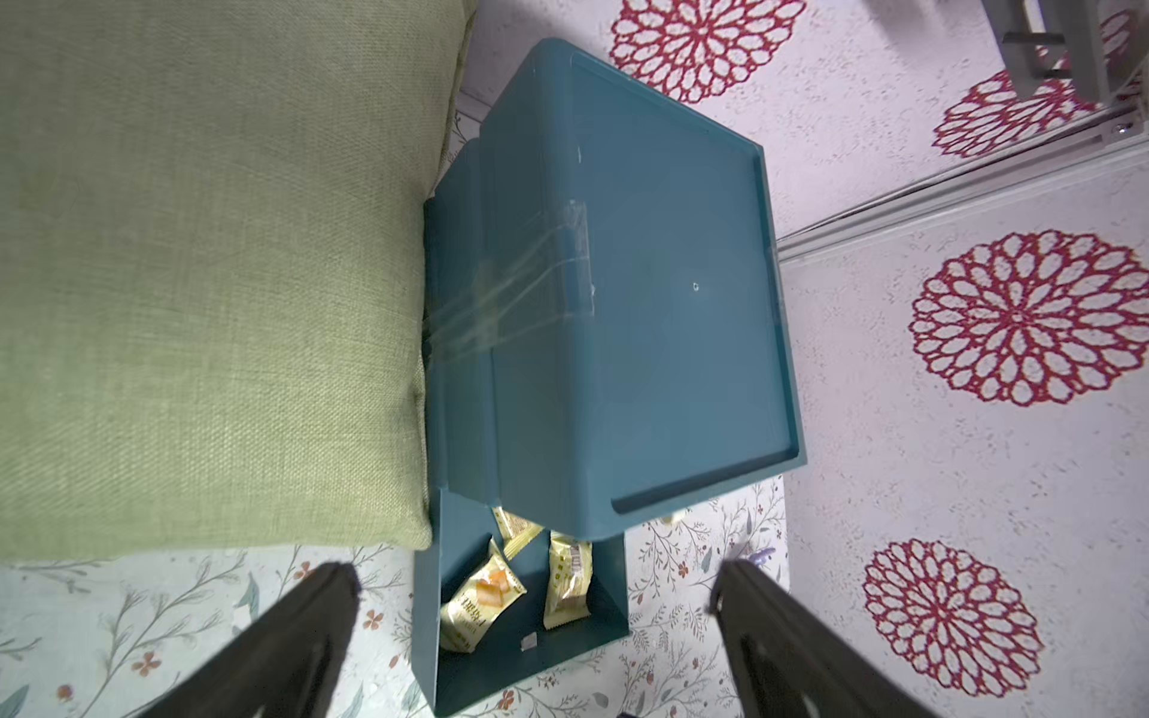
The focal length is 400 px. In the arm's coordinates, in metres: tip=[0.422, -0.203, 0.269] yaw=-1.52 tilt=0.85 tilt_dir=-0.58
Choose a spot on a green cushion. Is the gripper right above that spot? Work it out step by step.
Green cushion: pixel (221, 138)
Where the gripper would land: (382, 494)
Gap right in the picture ≈ -0.088 m
Gap up in the picture ≈ 0.156 m
Picture right, in the arm's axes = (cos(yaw), sin(yaw)) = (cos(-1.52), sin(-1.52)) = (0.051, -0.999)
Picture up, in the arm's axes = (-sin(yaw), cos(yaw)) = (0.999, 0.051)
Move = gap right × picture right + gap up × picture up = -0.088 × (0.051, -0.999) + 0.156 × (0.999, 0.051) = (0.151, 0.096) m
New position = tip + move = (0.422, -0.203) + (0.151, 0.096) = (0.573, -0.107) m
Distance to move = √(0.151² + 0.096²) = 0.179 m
Lined up (within 0.02 m)? 0.179 ≥ 0.02, so no
